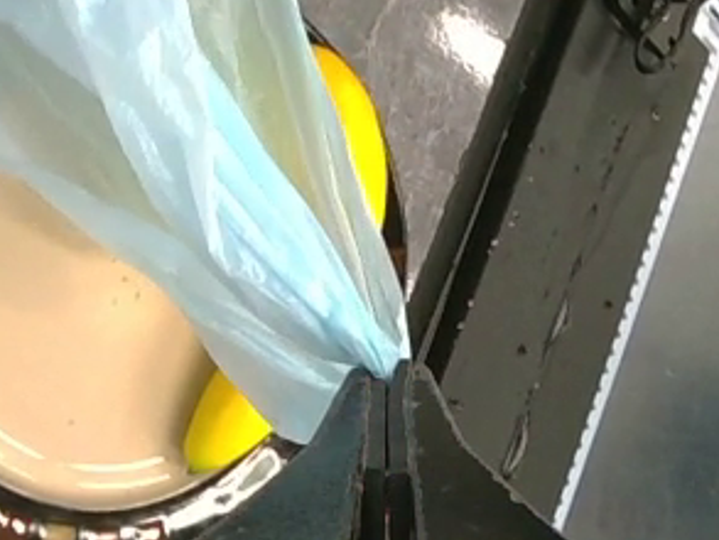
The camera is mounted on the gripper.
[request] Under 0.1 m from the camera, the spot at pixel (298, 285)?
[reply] no
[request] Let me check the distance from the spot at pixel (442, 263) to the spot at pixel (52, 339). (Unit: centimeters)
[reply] roughly 19.5 cm
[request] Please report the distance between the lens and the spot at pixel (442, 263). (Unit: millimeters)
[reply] Looks like 455 mm.
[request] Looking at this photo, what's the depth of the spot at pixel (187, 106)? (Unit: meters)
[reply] 0.135 m from the camera.
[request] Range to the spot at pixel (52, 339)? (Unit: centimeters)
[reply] I'd say 32.2 cm.
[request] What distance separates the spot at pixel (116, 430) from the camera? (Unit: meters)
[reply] Looks like 0.339 m.
